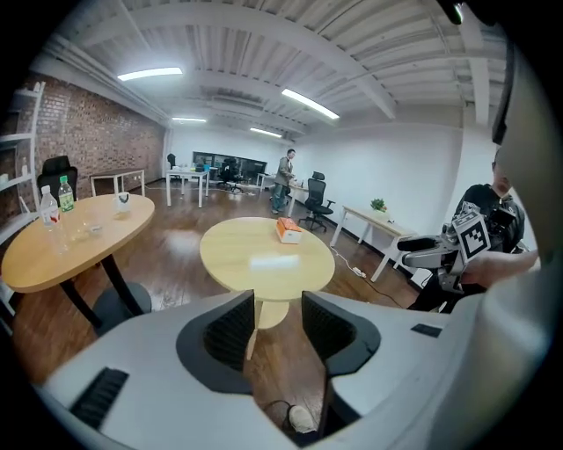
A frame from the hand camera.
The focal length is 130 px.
What depth does the camera see the box at pixel (288, 231) at? -> Approx. 0.59 meters.
What depth does the camera see the point at (227, 163) at? -> Approx. 4.57 meters.
What depth does the camera see the point at (312, 263) at? -> Approx. 0.51 meters.
What depth does the camera see the point at (400, 184) at? -> Approx. 1.87 meters.
What depth does the camera see the point at (367, 137) at? -> Approx. 2.36 meters.
